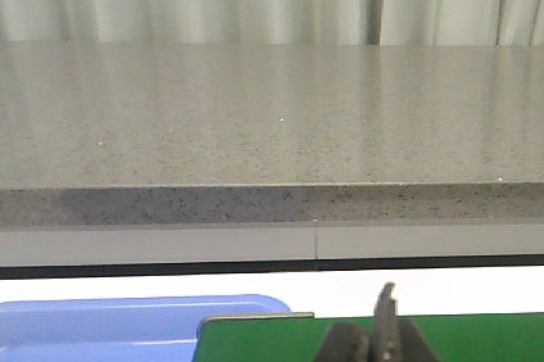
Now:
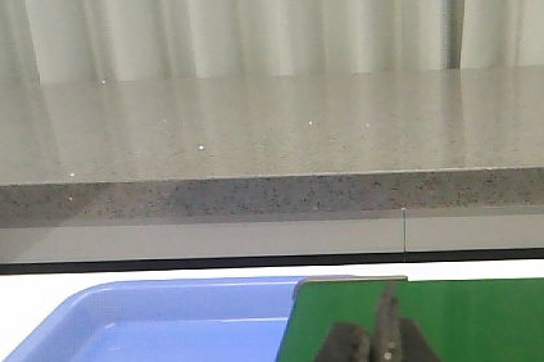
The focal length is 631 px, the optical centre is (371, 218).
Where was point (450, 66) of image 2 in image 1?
[369, 40]
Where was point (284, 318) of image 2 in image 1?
[189, 344]
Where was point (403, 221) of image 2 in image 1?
[314, 230]
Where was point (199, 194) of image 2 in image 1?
[98, 203]
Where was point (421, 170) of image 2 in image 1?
[333, 183]
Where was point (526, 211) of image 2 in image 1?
[435, 224]
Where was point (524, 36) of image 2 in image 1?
[443, 16]
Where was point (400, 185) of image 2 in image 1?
[312, 197]
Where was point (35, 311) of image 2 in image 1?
out of view
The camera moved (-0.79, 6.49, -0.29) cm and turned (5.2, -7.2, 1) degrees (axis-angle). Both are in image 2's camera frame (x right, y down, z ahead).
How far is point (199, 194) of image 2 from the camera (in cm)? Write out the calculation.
In image 1: (98, 203)
Lens distortion: small
With the camera's turn undone = (98, 203) rotated by (-5.2, 7.2, -1) degrees = (188, 264)
Shift in y = 264 - 194 = 70 px
Pixels from centre = 264 - 218 = 46 px
Depth = (focal length * move down - pixels from centre * move ahead) / shift = (631 * 6.49 - 46 * (-0.29)) / 70 = (4095.19 - (-13.34)) / 70 = 4108.53 / 70 = 58.7 cm
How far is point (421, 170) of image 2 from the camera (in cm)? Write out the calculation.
In image 1: (333, 183)
Lens distortion: small
With the camera's turn undone = (333, 183) rotated by (-5.2, 7.2, -1) degrees = (412, 240)
Shift in y = 240 - 170 = 70 px
Pixels from centre = 240 - 218 = 22 px
Depth = (focal length * move down - pixels from centre * move ahead) / shift = (631 * 6.49 - 22 * (-0.29)) / 70 = (4095.19 - (-6.38)) / 70 = 4101.57 / 70 = 58.6 cm
